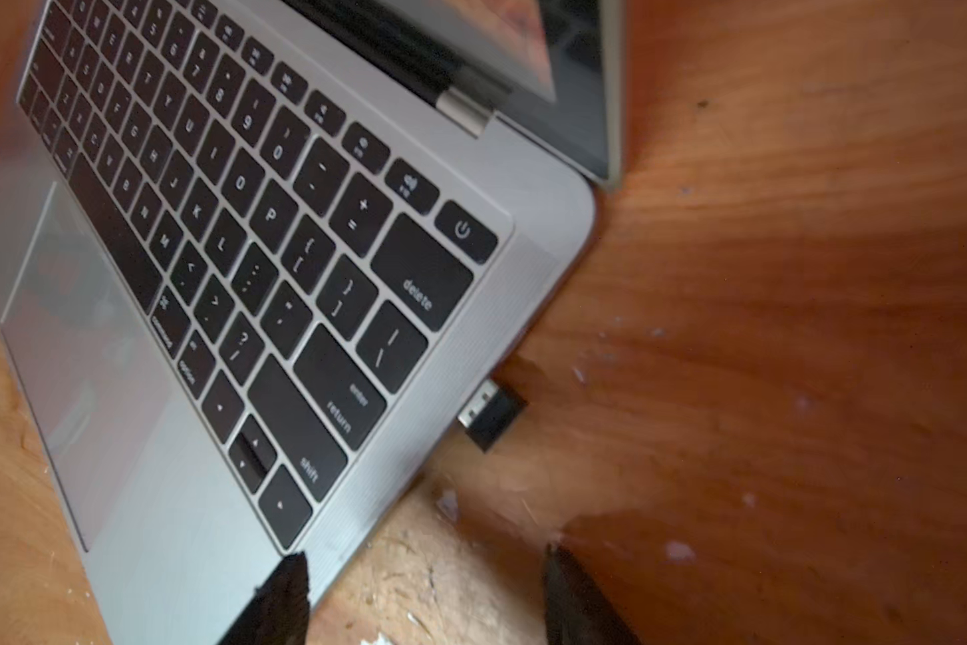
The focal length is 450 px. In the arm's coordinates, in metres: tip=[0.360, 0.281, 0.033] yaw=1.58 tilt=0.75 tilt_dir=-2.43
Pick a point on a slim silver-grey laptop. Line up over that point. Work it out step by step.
Slim silver-grey laptop: at (280, 225)
Where the gripper would land: (461, 555)
Error right in the image ≈ -0.056 m
Error up in the image ≈ 0.081 m
Image right, in the arm's axes = (cos(yaw), sin(yaw)) = (cos(1.58), sin(1.58)) = (-0.009, 1.000)
Image up, in the arm's axes = (-sin(yaw), cos(yaw)) = (-1.000, -0.009)
Move = error right · image right + error up · image up = -0.056 · (-0.009, 1.000) + 0.081 · (-1.000, -0.009) = (-0.080, -0.057) m
New position = tip + move = (0.360, 0.281) + (-0.080, -0.057) = (0.280, 0.224) m
Distance to move = √((-0.080)² + (-0.057)²) = 0.098 m
Lined up before the move (within 0.02 m)? 0.098 ≥ 0.02, so no
